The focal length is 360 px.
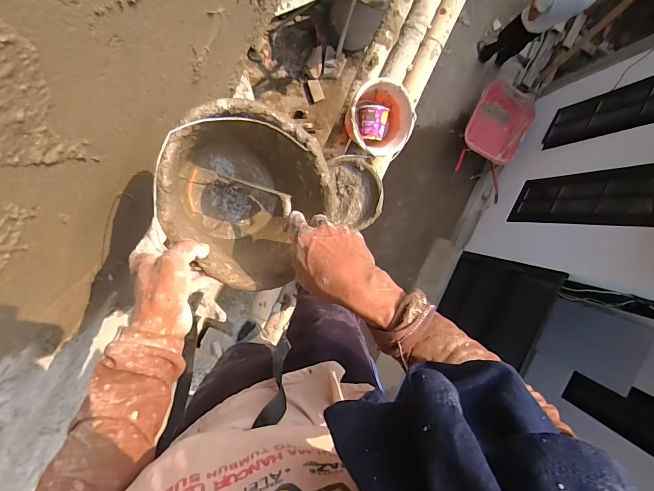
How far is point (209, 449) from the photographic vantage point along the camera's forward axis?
0.337 meters

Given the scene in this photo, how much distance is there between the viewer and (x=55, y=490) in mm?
309

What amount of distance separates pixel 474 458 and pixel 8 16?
0.409m

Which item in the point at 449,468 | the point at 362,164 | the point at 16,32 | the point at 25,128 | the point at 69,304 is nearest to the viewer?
the point at 449,468

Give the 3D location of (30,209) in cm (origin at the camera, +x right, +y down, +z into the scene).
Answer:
(-31.0, -3.7, 37.7)

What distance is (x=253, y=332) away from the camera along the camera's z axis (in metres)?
1.325

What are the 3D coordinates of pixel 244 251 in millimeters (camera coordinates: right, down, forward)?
(-137, 10, 601)

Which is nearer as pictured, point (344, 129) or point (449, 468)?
point (449, 468)

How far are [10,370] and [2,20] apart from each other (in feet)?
1.472

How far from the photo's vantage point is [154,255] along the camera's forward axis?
41.7 cm

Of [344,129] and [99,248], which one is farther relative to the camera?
[344,129]

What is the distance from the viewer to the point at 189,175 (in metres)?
0.596

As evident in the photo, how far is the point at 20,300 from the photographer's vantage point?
436mm

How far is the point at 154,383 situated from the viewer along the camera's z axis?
375 mm

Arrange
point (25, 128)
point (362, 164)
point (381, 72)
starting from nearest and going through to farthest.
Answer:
point (25, 128)
point (362, 164)
point (381, 72)

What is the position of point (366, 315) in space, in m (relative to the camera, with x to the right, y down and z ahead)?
(0.043, 0.076, 0.391)

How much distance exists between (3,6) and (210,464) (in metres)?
0.386

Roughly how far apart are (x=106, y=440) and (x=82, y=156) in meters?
0.308

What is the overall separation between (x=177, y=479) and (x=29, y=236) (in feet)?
0.988

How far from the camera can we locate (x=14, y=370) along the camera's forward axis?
1.639ft

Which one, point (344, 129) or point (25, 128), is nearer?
point (25, 128)

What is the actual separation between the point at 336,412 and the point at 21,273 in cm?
40.0

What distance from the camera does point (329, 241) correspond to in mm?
437
